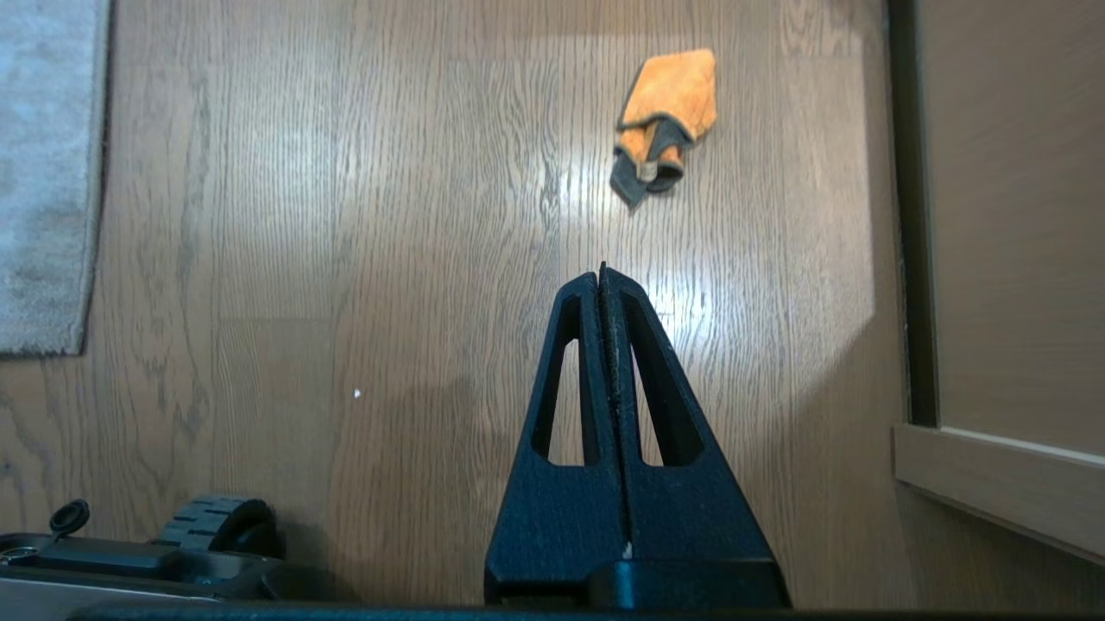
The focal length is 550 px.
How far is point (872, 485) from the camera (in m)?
0.587
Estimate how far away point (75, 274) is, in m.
0.608
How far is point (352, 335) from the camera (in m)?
0.607
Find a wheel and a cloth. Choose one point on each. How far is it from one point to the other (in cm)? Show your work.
Wheel: at (224, 523), depth ≈ 49.2 cm
Cloth: at (669, 113), depth ≈ 57.5 cm
Difference in the image plane ≈ 57.6 cm
Depth difference = 57.5 − 49.2 = 8.3 cm
Distance = √(difference in the image plane² + depth difference²) = √(57.6² + 8.3²) = 58.2 cm
